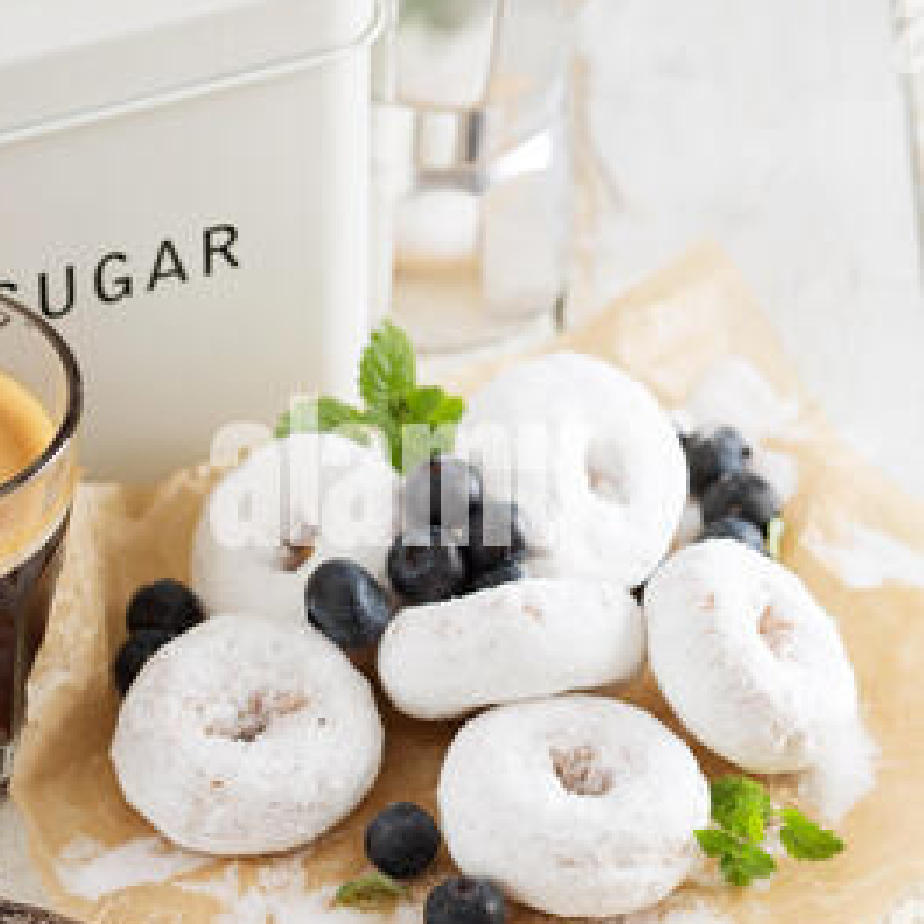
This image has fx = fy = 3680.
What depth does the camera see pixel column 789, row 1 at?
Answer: ~1015mm
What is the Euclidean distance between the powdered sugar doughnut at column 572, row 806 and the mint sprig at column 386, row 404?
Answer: ~121mm
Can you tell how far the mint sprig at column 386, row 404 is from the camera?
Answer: ~817mm
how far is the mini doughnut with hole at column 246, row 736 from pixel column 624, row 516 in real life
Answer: ~95mm
